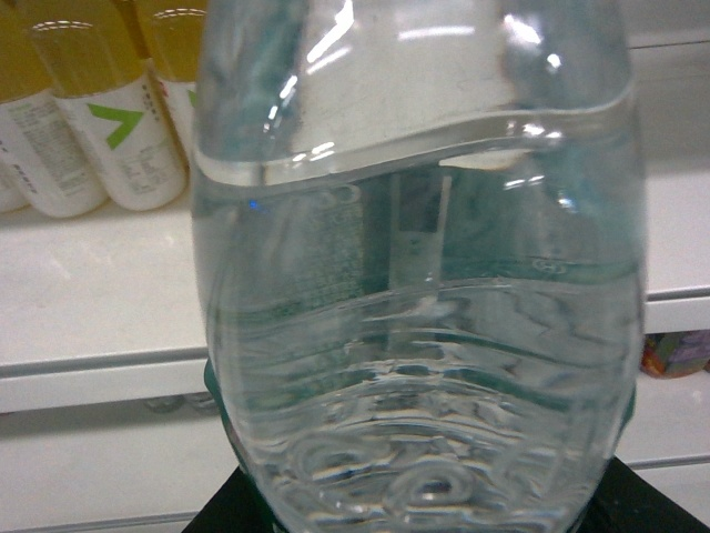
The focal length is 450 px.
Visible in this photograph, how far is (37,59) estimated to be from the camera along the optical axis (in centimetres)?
30.3

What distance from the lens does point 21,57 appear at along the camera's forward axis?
298mm

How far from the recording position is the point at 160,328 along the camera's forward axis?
289mm

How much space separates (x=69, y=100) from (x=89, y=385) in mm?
198

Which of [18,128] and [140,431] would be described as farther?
[140,431]

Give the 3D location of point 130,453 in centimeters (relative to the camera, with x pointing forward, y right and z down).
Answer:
(54.3, -28.6, 22.0)

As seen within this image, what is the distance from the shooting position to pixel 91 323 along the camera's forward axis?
0.296m

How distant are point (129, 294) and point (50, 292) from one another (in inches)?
2.44

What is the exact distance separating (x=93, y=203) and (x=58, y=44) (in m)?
0.130

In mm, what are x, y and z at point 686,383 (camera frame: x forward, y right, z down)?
(567, 417, 139)

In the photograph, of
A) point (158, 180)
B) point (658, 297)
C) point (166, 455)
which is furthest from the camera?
point (166, 455)

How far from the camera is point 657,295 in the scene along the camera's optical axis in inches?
10.95

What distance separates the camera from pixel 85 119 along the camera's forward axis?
1.030 ft

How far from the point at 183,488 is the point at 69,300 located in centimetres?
30.0

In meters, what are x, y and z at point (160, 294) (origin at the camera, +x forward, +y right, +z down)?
(0.312, -0.143, 0.013)

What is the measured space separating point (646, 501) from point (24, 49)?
401mm

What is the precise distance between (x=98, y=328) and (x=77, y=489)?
0.349 metres

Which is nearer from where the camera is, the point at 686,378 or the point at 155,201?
the point at 155,201

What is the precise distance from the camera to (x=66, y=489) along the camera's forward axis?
51.7 centimetres

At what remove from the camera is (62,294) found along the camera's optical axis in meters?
0.319

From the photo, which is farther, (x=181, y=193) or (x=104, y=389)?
(x=181, y=193)

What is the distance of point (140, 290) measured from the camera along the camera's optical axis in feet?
1.038

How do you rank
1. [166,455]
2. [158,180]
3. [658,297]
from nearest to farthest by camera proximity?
[658,297] < [158,180] < [166,455]
